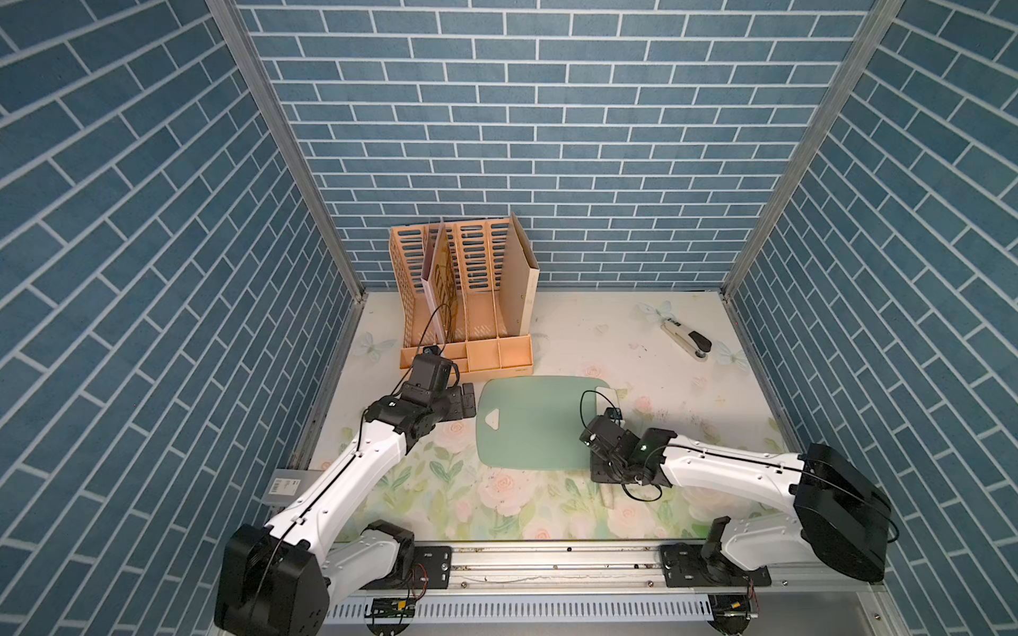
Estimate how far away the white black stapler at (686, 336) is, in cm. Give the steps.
True span ≈ 14.7 cm
Edges: (665, 319), (707, 352)
Span in the image = √((707 − 665)² + (352 − 319)²) = 53 px
Focal length ≈ 390 px
Depth = focal length × true span / span in the image = 390 × 14.7 / 53 = 108.2 cm
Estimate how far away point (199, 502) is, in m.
0.667
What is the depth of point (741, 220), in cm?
108.2
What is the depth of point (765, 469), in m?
0.489
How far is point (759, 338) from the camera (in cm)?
112.9
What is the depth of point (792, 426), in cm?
99.2
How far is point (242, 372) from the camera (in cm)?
76.6
